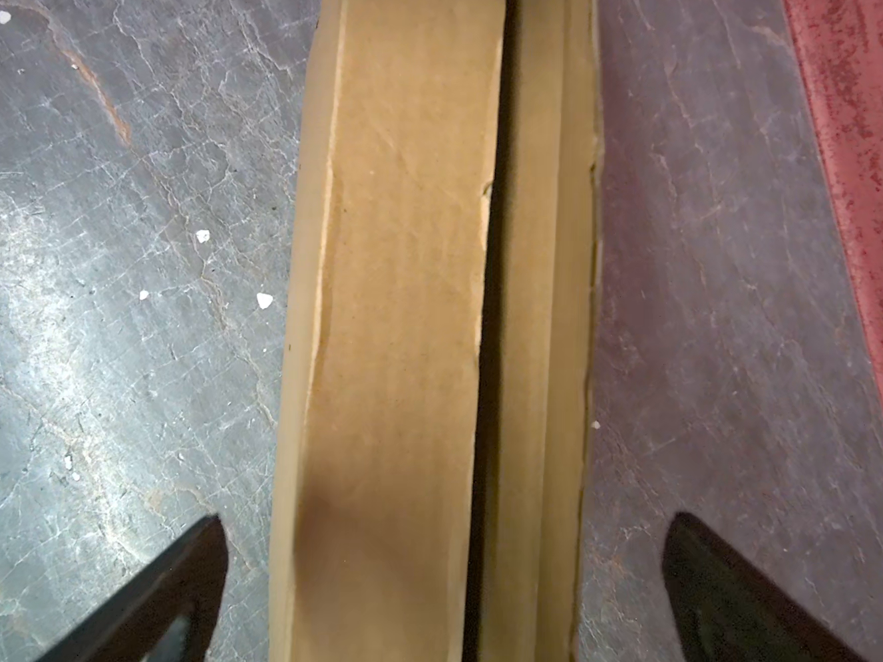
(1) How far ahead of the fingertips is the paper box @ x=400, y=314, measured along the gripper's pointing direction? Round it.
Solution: About 0.05m.
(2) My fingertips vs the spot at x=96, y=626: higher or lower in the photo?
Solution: Higher.
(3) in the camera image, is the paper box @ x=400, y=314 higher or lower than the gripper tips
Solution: Higher.
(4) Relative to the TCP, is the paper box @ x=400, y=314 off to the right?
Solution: Nope.
